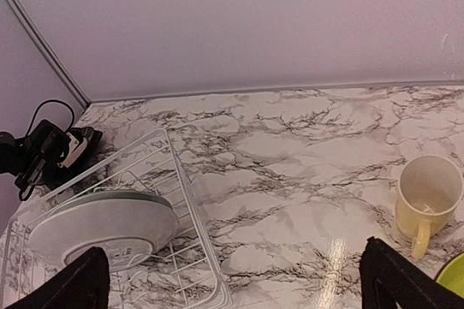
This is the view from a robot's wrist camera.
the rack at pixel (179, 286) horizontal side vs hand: Left
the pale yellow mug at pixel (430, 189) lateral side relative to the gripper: Right
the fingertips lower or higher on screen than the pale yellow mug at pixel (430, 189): Lower
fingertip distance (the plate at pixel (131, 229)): 272 millimeters
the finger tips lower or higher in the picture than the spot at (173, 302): Higher
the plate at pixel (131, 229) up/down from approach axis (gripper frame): 175 millimeters down
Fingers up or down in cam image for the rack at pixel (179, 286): Down
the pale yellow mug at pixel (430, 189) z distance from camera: 306 millimeters
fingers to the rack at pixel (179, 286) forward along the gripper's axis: 179 millimeters
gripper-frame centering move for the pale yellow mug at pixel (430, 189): 254 millimeters right; 129 millimeters down
